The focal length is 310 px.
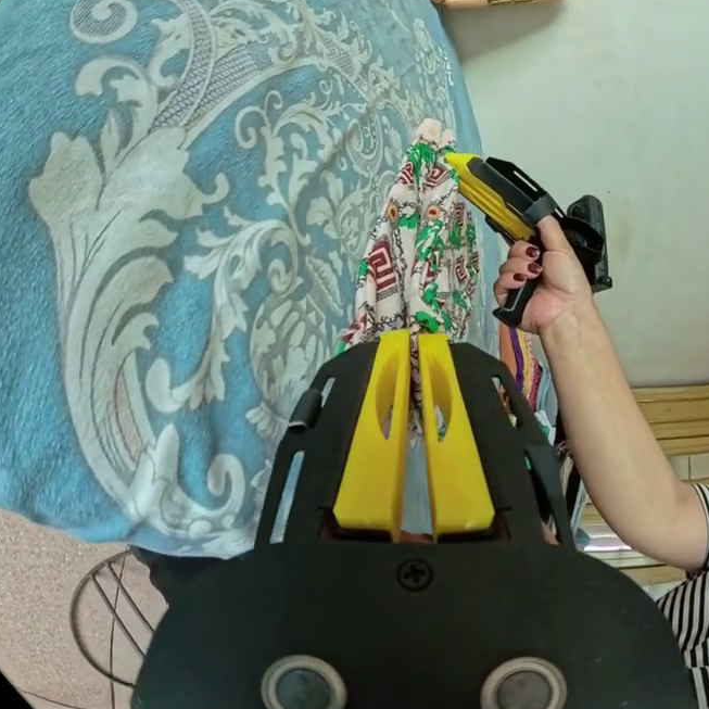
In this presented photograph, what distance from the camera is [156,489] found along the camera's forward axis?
11.8 cm

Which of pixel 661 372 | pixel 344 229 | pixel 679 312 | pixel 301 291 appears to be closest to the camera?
pixel 301 291

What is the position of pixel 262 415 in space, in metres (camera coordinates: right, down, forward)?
(-0.055, 0.035, 0.176)

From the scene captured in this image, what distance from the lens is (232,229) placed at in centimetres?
16.3

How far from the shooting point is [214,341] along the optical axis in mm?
153

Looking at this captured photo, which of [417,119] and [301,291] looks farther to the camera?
[417,119]

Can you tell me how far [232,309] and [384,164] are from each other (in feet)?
0.93

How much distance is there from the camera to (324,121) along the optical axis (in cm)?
22.5

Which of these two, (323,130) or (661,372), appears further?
(661,372)

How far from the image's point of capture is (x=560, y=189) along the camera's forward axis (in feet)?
3.22

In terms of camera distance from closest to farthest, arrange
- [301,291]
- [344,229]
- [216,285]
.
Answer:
1. [216,285]
2. [301,291]
3. [344,229]

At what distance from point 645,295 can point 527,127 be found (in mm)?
1209

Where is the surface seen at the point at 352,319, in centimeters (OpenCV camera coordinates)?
(-0.2, -3.1, 27.4)

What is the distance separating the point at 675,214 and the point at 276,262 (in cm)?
168.5

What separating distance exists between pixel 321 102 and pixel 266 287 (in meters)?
0.19

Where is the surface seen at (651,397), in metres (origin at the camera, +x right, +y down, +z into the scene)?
(2.395, 0.390, 1.688)

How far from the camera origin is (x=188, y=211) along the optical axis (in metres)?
0.14

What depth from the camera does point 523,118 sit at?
0.81 metres

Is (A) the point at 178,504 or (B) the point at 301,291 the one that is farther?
(B) the point at 301,291

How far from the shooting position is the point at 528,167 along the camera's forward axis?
96.7 cm

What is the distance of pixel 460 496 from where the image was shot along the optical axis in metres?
0.06

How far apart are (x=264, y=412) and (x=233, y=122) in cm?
17.6

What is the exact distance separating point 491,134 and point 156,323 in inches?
51.04
